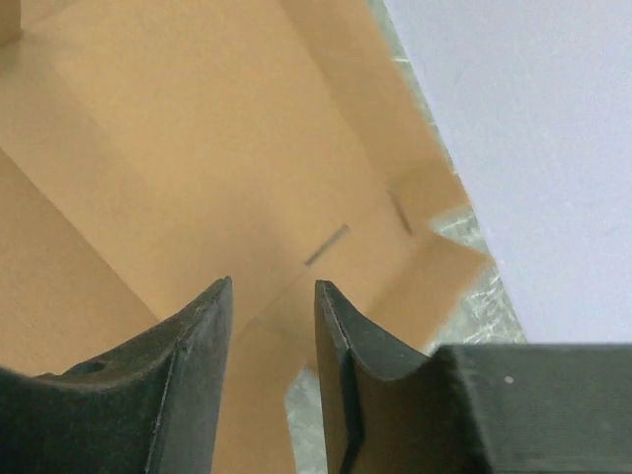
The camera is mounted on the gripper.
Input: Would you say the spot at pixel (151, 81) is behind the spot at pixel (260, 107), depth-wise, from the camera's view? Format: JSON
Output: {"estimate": false}
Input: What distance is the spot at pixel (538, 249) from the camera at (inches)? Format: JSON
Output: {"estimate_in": 21.8}
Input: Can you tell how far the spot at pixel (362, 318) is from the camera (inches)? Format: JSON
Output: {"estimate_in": 4.1}
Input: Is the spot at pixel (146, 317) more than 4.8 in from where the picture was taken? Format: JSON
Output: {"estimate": true}
